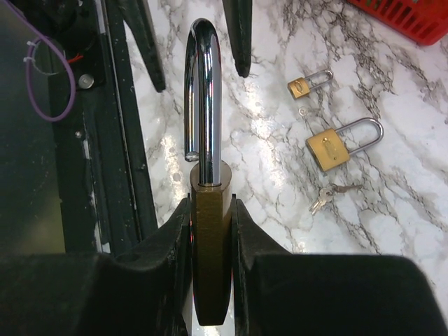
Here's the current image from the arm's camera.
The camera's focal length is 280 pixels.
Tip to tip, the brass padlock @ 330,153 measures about 5 inches.
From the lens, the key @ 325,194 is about 16 inches away.
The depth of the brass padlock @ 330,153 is 16 inches.
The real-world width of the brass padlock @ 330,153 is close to 2 inches.
